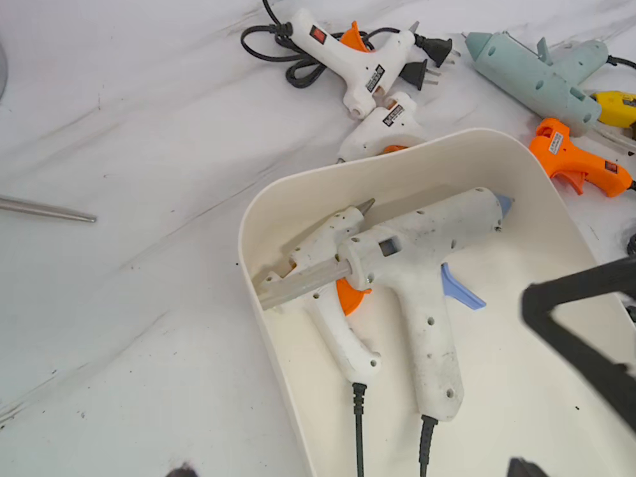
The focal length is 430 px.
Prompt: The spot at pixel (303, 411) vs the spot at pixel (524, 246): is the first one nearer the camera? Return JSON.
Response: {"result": true}

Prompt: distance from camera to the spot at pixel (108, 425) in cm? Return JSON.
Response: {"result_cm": 29.3}

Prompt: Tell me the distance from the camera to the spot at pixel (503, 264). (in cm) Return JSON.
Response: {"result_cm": 39.0}

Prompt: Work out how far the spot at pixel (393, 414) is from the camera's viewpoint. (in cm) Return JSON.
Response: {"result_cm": 32.5}

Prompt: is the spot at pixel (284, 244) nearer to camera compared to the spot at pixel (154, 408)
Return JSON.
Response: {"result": false}

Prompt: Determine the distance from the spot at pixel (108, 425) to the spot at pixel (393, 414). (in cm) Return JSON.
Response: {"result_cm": 20.0}

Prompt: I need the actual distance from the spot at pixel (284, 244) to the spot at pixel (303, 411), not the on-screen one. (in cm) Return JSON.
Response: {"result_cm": 12.2}

